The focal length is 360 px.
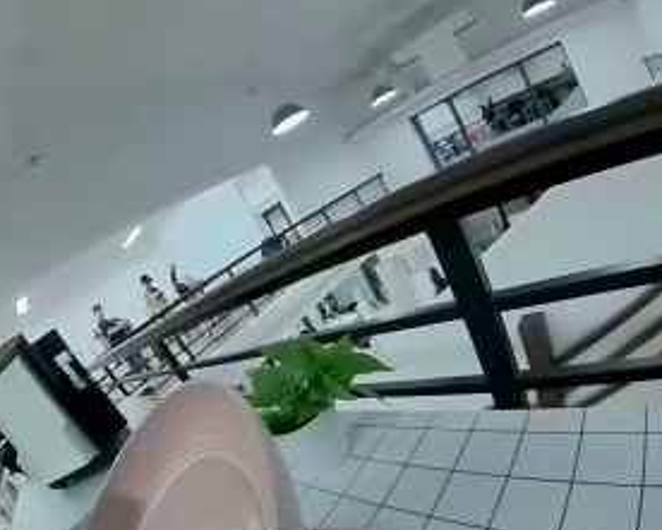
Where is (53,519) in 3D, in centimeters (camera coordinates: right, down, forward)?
(-84.0, 71.7, 72.0)

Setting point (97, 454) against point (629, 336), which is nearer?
point (97, 454)

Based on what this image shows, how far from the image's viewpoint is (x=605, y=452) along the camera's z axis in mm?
284

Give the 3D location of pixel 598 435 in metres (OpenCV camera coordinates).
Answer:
(0.288, 0.162, 0.307)

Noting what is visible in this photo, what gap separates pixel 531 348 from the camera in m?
1.926

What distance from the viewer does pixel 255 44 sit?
438.2 centimetres

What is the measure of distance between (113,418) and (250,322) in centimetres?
403.4

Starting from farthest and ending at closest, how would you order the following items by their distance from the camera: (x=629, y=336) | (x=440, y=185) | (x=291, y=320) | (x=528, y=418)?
1. (x=291, y=320)
2. (x=629, y=336)
3. (x=440, y=185)
4. (x=528, y=418)

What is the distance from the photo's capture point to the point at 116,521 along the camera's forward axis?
16.0cm

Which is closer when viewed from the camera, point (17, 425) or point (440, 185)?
point (440, 185)

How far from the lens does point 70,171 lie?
3.511 metres

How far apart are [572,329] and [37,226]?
479.9cm

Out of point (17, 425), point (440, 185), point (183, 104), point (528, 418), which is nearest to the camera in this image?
point (528, 418)

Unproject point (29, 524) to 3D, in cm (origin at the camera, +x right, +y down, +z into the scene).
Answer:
(-102.3, 81.0, 76.4)

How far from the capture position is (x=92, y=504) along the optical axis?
70.0 cm

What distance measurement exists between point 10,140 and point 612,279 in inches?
180.07

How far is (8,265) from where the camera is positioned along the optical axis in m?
3.037

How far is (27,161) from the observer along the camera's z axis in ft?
10.260

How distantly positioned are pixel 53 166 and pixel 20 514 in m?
3.675

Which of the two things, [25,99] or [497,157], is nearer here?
[497,157]

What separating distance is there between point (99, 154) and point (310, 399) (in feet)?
14.582

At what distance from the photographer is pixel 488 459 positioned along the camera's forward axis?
0.356 meters

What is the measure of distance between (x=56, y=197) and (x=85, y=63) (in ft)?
4.704
